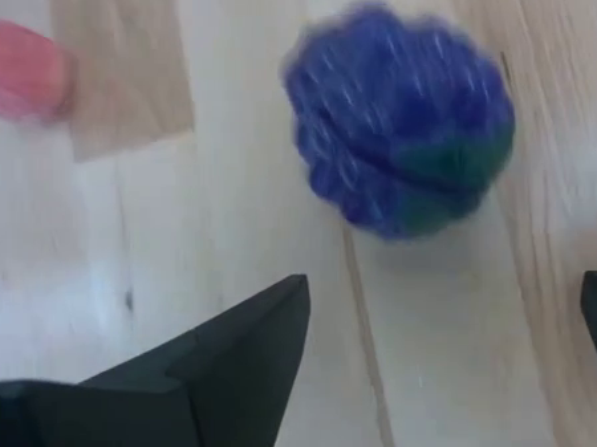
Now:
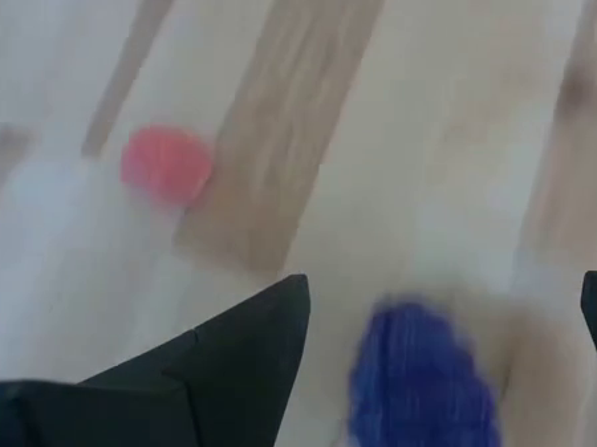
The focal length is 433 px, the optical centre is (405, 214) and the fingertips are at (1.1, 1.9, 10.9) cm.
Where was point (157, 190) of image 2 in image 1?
[16, 105]
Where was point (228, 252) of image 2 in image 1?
[135, 133]
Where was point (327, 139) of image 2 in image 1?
out of view
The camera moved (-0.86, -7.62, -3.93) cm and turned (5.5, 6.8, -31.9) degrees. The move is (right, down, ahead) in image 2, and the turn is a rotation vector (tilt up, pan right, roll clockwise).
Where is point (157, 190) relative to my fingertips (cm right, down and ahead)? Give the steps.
Match in image 1: (16, 105)
Lens distortion: small
Without the rotation = (16, 105) rotated by (-5.5, -6.8, 31.9) degrees = (54, -76)
Shift in y = -76 - 190 = -266 px
Pixels from centre = -76 - 214 = -290 px
Depth = (focal length * move down - pixels from centre * move ahead) / shift = (433 * (-7.62) - (-290) * (-3.93)) / (-266) = (-3299.46 - 1139.7) / (-266) = -4439.16 / (-266) = 16.7 cm
Right of the camera = (x - centre x) * depth / focal length = (157 - 405) * 16.7 / 433 = -9.6 cm
Down from the camera = (y - centre y) * depth / focal length = (190 - 214) * 16.7 / 433 = -0.9 cm
Offset = (right, down, depth) - fingertips = (-9.6, -0.9, 16.7) - (1.1, 1.9, 10.9) = (-10.7, -2.8, 5.8) cm
Between the fingers? no
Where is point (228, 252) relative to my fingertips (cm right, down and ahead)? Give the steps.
Match in image 1: (135, 133)
Lens distortion: small
Without the rotation = (135, 133) rotated by (-5.5, -6.8, 31.9) degrees = (149, 19)
Shift in y = 19 - 252 = -233 px
Pixels from centre = 19 - 214 = -195 px
Depth = (focal length * move down - pixels from centre * move ahead) / shift = (433 * (-7.62) - (-195) * (-3.93)) / (-233) = (-3299.46 - 766.35) / (-233) = -4065.81 / (-233) = 17.4 cm
Right of the camera = (x - centre x) * depth / focal length = (228 - 405) * 17.4 / 433 = -7.1 cm
Down from the camera = (y - centre y) * depth / focal length = (252 - 214) * 17.4 / 433 = 1.5 cm
Offset = (right, down, depth) - fingertips = (-7.1, 1.5, 17.4) - (1.1, 1.9, 10.9) = (-8.2, -0.4, 6.5) cm
Between the fingers? no
